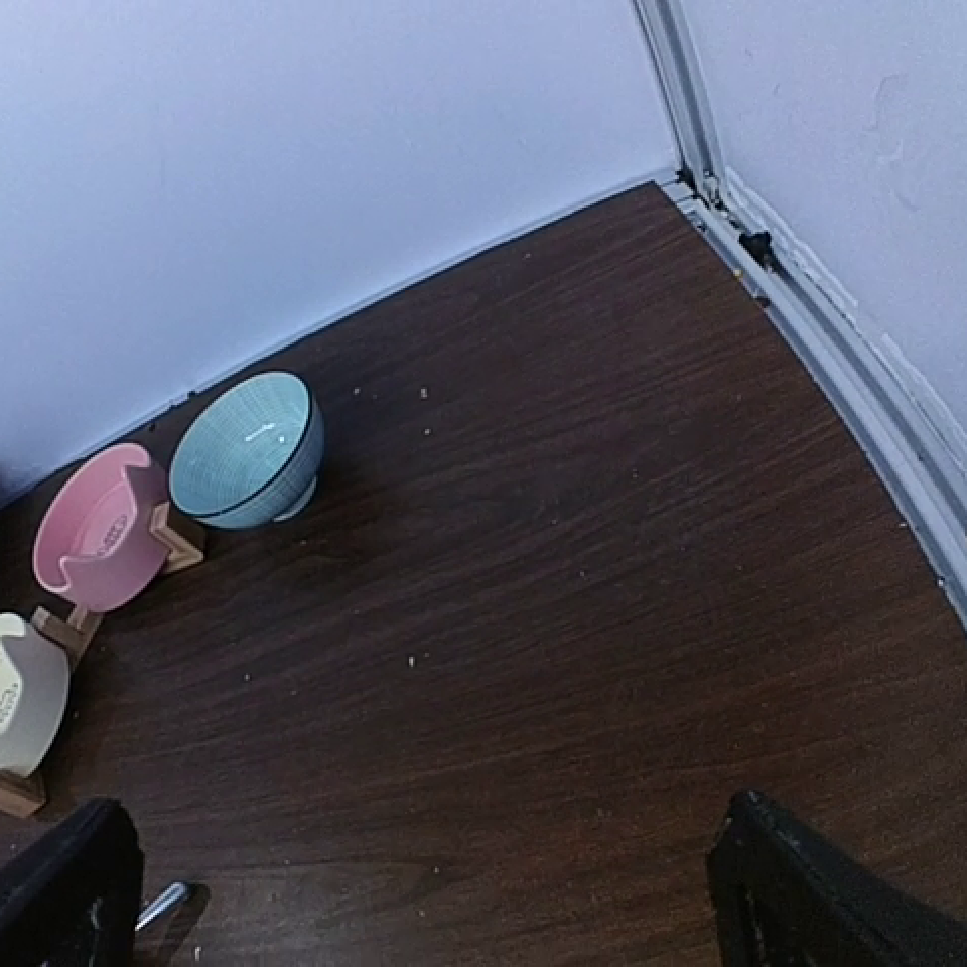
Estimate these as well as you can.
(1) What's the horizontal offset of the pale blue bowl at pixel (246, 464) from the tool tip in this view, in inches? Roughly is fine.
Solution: left: 5
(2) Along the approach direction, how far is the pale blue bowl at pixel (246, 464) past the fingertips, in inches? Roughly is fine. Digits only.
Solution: 14
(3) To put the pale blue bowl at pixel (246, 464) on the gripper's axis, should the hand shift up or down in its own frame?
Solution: down
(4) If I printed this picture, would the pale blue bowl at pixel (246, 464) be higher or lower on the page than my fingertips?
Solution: higher
